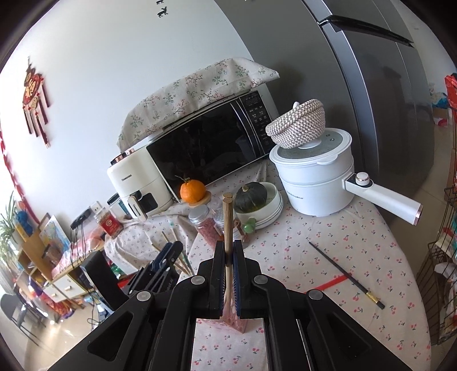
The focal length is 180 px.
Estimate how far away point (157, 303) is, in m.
0.07
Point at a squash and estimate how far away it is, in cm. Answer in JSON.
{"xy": [251, 196], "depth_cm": 49.7}
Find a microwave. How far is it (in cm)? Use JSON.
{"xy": [208, 146], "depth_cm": 58.7}
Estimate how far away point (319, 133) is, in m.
0.36
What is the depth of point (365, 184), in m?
0.30
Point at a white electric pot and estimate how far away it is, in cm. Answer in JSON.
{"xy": [319, 181], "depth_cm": 36.5}
